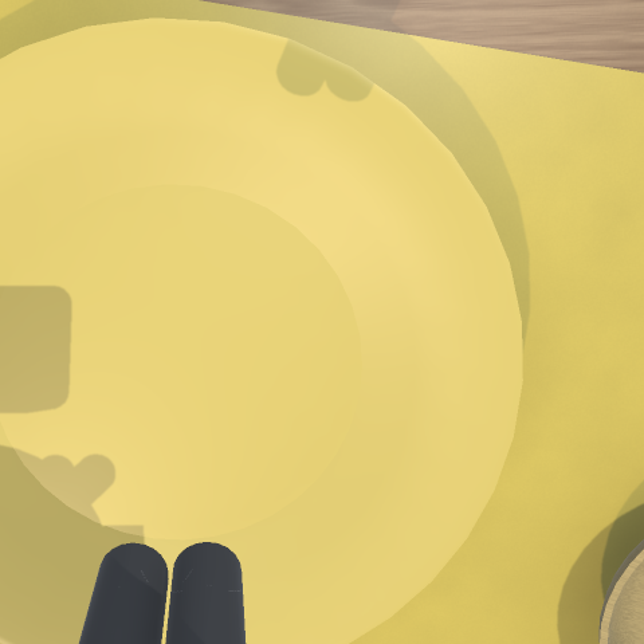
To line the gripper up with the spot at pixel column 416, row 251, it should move 7.6 cm to the right and 4.3 cm up.
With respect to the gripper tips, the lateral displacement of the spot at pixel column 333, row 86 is 4.5 cm to the right.
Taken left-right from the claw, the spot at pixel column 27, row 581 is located 6.3 cm to the left.
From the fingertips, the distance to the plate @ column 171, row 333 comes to 13.4 cm.
